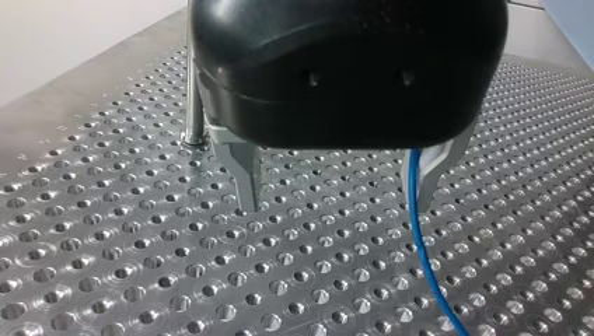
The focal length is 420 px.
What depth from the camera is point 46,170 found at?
0.806ft

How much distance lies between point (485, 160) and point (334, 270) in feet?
0.667

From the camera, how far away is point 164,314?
179 millimetres

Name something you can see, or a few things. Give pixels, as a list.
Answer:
- upright post (191,90)

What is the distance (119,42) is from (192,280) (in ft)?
1.103

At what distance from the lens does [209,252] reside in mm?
213

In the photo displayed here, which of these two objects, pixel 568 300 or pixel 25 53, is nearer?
pixel 568 300

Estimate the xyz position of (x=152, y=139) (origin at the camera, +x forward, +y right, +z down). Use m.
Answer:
(0.294, -0.103, -0.029)

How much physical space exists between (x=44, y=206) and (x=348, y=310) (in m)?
0.163

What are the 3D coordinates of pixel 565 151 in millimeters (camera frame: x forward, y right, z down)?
(399, 246, -28)

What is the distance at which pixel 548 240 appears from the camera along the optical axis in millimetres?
273

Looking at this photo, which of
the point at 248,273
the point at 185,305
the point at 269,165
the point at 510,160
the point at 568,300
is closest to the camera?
the point at 185,305

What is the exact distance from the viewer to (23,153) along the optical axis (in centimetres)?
25.6

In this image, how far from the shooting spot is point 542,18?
105.2 centimetres

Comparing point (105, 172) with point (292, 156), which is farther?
point (292, 156)

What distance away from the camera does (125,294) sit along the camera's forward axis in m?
0.184

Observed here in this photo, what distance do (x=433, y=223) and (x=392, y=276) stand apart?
62mm

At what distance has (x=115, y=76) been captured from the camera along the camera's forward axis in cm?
36.9
